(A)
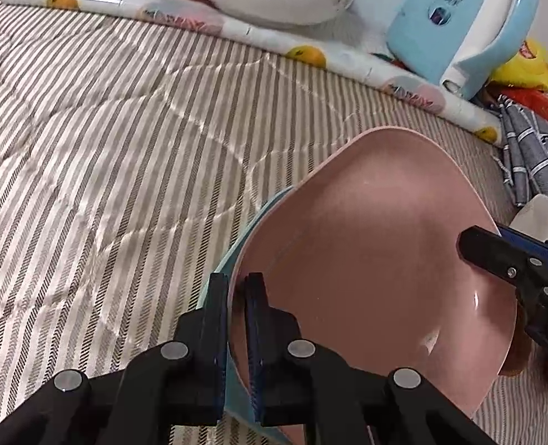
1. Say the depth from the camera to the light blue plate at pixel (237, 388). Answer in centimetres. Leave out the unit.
10.3
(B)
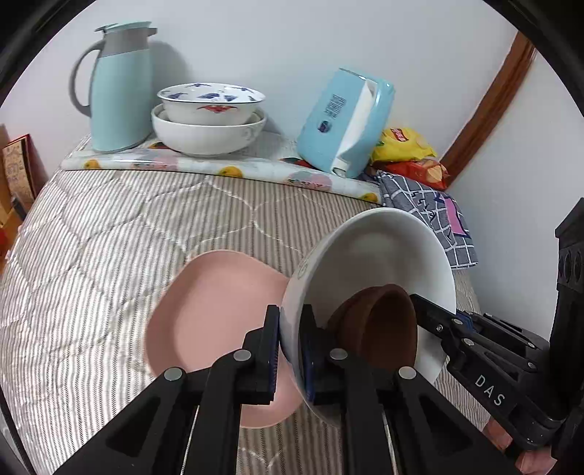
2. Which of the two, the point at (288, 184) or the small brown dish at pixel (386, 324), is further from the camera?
point at (288, 184)
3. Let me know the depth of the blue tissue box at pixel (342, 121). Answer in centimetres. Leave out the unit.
31.5
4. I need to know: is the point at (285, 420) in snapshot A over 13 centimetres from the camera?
Nope
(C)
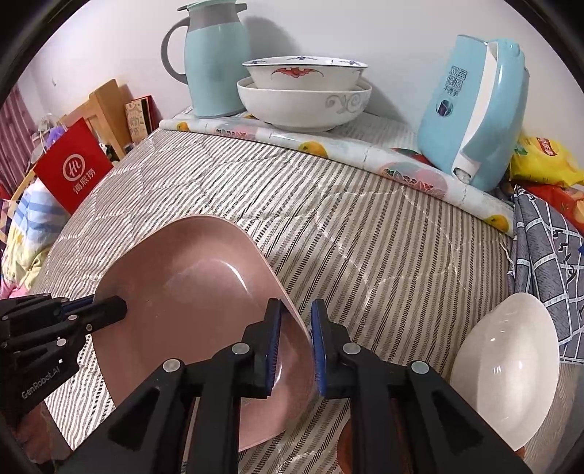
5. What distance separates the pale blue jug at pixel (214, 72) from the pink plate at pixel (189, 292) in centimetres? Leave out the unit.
35.1
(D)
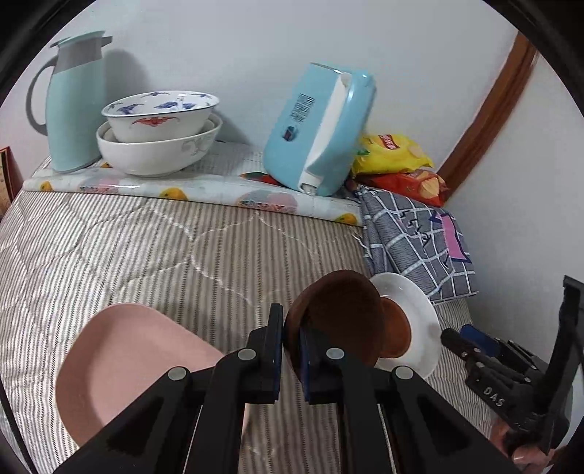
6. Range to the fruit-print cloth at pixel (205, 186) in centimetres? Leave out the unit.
26.2
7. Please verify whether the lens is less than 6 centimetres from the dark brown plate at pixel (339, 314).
Nope
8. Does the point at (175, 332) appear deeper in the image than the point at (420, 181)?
Nope
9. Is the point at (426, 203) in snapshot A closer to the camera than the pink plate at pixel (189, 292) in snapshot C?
Nope
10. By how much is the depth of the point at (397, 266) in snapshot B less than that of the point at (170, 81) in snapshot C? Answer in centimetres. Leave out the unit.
28.8
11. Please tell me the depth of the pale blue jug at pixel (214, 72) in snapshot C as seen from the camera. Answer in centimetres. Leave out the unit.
27.1
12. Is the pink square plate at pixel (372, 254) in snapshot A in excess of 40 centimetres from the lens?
Nope
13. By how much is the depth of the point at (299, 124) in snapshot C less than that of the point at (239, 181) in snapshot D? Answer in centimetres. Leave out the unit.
4.5
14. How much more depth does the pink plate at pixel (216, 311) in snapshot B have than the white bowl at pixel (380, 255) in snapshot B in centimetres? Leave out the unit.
5.2
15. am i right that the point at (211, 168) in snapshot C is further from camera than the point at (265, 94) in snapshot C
Yep
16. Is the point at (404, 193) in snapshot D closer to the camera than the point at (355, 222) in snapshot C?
Nope
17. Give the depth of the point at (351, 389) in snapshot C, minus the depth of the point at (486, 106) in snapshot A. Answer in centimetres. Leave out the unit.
-32.6
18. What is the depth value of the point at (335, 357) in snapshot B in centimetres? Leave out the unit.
7.5
